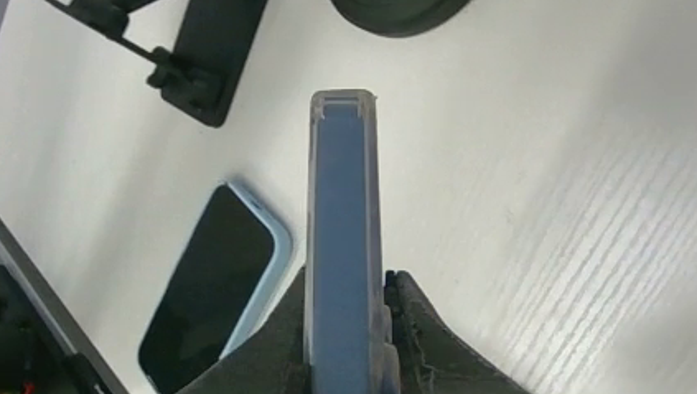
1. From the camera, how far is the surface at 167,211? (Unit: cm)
roughly 50.0 cm
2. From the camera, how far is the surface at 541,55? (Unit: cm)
roughly 32.8 cm
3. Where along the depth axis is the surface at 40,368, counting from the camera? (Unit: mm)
roughly 571 mm
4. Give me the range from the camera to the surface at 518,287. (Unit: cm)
roughly 32.3 cm
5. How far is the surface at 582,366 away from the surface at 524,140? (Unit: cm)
roughly 10.4 cm
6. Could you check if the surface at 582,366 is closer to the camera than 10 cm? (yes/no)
no
